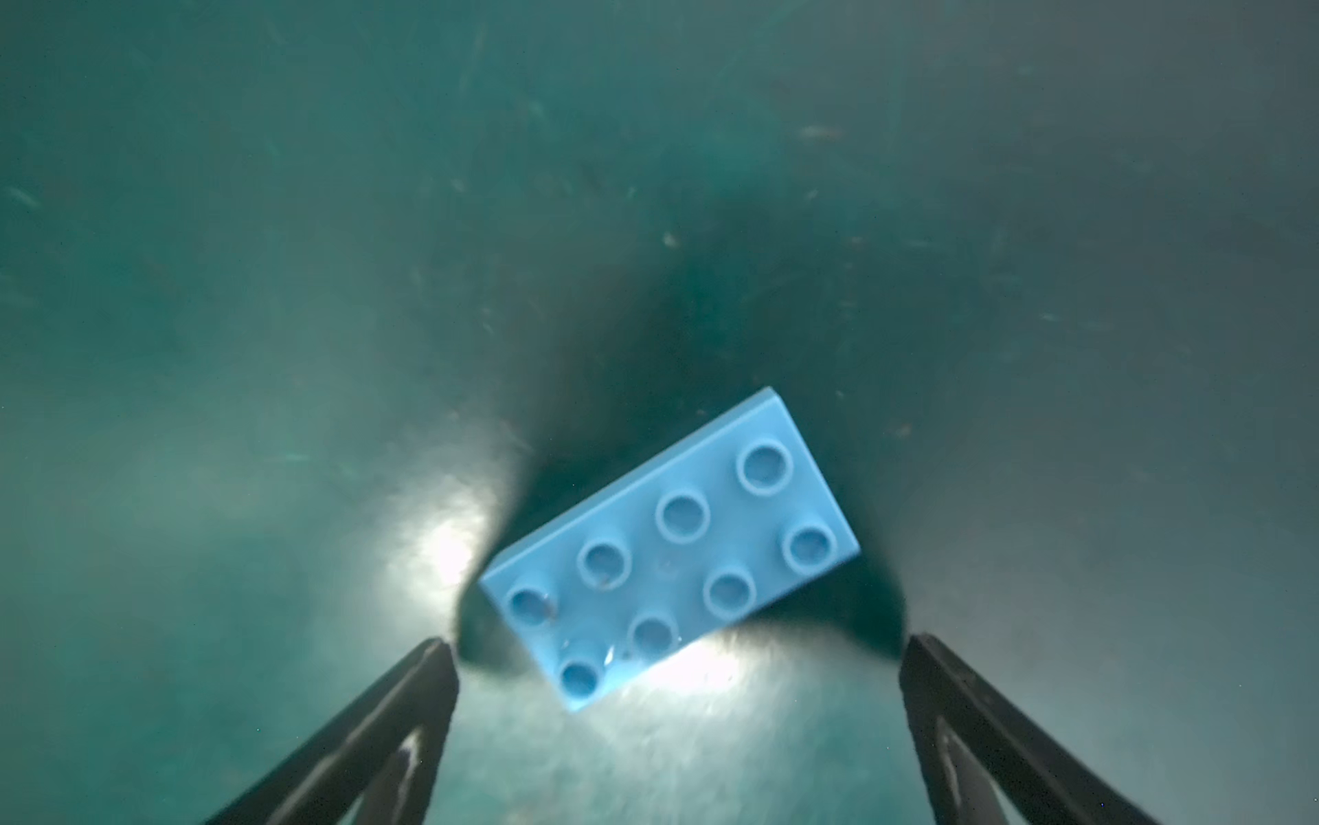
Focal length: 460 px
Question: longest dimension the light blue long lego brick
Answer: 6 centimetres.

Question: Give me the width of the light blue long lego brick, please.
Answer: 3 centimetres.

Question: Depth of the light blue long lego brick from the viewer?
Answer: 8 centimetres.

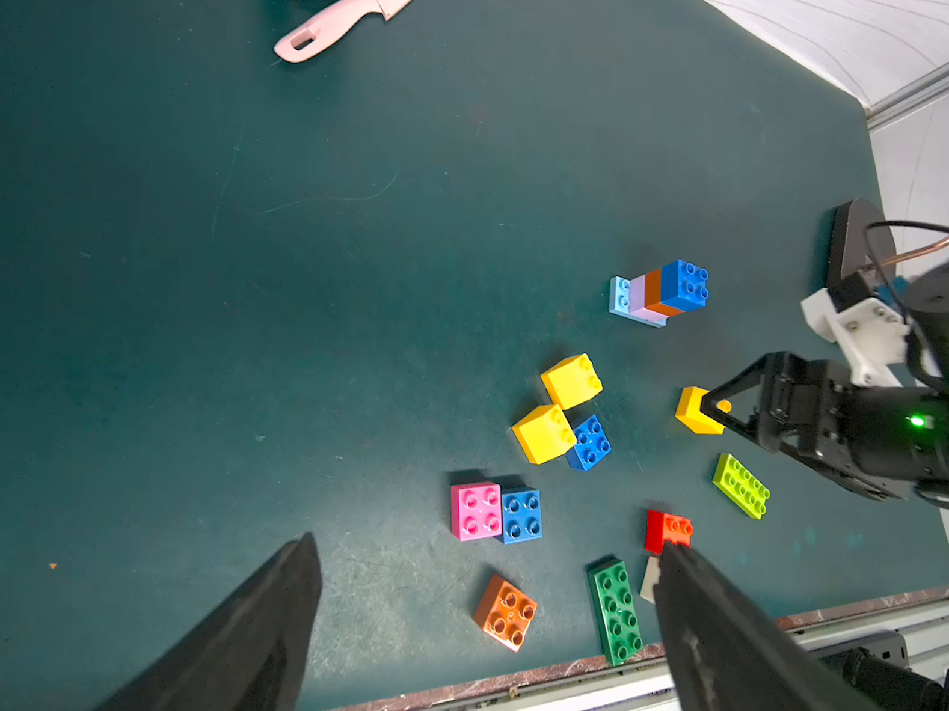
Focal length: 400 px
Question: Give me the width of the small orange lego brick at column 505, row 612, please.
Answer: 4 centimetres.

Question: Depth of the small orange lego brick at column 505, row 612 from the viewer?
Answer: 28 centimetres.

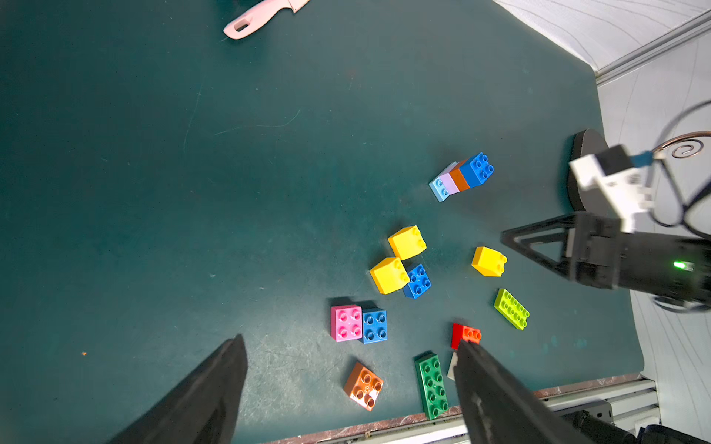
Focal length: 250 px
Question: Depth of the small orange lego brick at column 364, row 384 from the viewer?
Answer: 27 centimetres.

